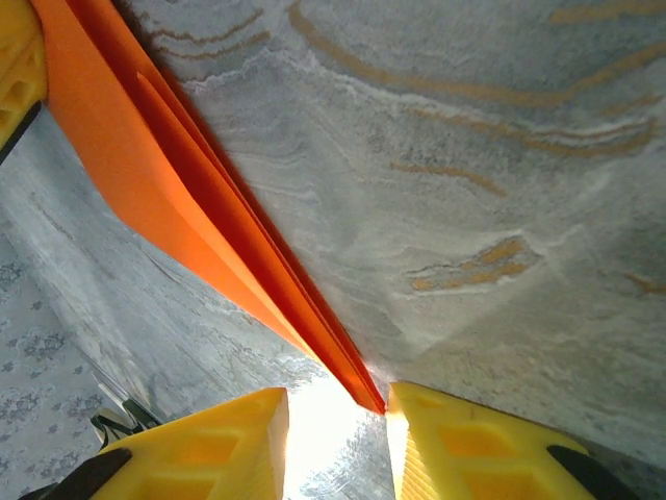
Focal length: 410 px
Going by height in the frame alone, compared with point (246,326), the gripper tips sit lower.
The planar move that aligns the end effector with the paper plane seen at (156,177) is 2.2 in left and 1.6 in up.
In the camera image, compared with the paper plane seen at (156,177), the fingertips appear lower.
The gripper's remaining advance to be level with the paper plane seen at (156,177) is 2.0 in.
